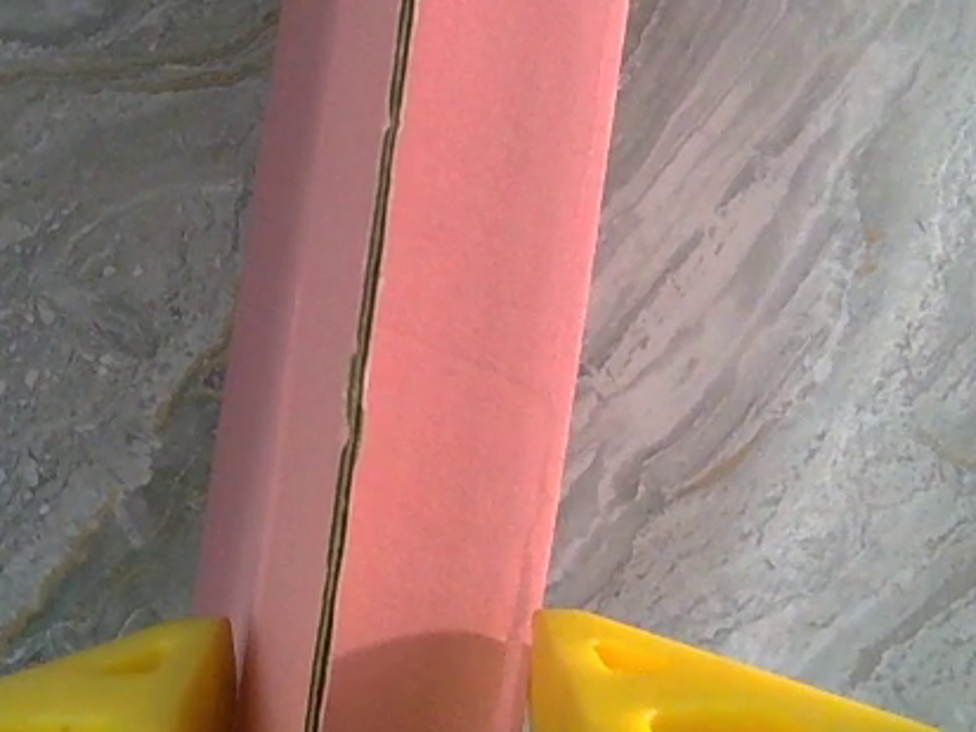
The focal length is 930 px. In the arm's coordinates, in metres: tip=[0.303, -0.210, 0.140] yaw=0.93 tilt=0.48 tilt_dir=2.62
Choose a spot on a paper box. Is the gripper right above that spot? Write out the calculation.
Paper box: pixel (459, 223)
Going straight down, the gripper lands at: (376, 666)
Error right in the picture ≈ 0.008 m
Error up in the picture ≈ 0.042 m
Picture right, in the arm's axes = (cos(yaw), sin(yaw)) = (cos(0.93), sin(0.93)) = (0.598, 0.802)
Picture up, in the arm's axes = (-sin(yaw), cos(yaw)) = (-0.802, 0.598)
Move = error right × picture right + error up × picture up = 0.008 × (0.598, 0.802) + 0.042 × (-0.802, 0.598) = (-0.029, 0.032) m
Goal = tip + move = (0.303, -0.210) + (-0.029, 0.032) = (0.274, -0.178) m
Length of the move = √((-0.029)² + 0.032²) = 0.043 m
Lined up (within 0.02 m)? 0.043 ≥ 0.02, so no
